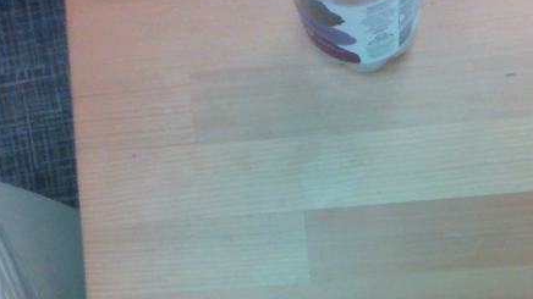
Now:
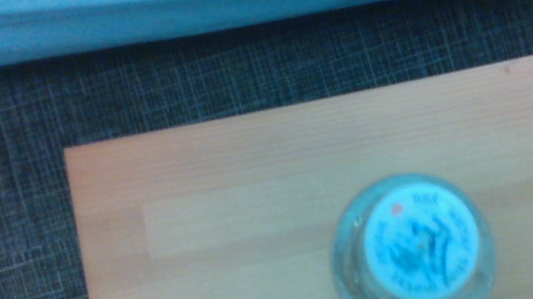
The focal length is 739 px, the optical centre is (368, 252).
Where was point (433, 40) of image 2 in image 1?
out of view
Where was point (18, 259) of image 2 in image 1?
[21, 76]
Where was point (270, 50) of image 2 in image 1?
out of view
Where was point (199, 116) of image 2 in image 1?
out of view
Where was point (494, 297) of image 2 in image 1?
[442, 51]
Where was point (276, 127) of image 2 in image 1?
out of view
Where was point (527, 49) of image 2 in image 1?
out of view
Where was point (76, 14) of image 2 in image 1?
out of view
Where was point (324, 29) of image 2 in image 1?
out of view
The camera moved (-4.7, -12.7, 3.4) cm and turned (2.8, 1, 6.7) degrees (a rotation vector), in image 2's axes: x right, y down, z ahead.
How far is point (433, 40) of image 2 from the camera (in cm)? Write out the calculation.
Same point in image 1: out of view, so can't triangulate
Depth by eye ≈ 89.4 cm
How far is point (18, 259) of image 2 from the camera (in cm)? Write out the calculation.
Same point in image 1: (21, 76)
Lens distortion: small
Without the rotation = (21, 76) rotated by (-2.8, -1, -6.7) degrees = (-8, 155)
Parallax in y = 155 - 259 = -104 px
Pixels from centre = 155 - 252 = -97 px
Depth = (focal length * move down - pixels from centre * move ahead) / parallax = (739 * (-12.7) - (-97) * 3.4) / (-104) = (-9385.3 - (-329.8)) / (-104) = -9055.5 / (-104) = 87.1 cm
